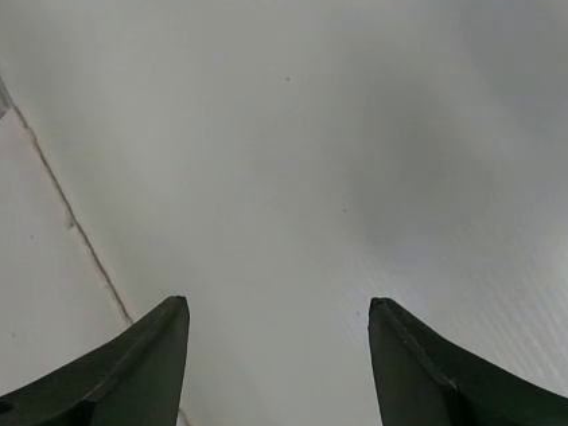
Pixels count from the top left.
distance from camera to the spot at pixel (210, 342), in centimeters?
about 43.0 centimeters

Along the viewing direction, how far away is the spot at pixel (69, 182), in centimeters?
about 47.9 centimeters

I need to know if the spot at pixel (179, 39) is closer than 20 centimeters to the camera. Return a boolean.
false

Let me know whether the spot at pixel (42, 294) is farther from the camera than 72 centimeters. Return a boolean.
false

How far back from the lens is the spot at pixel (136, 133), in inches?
about 17.1 inches

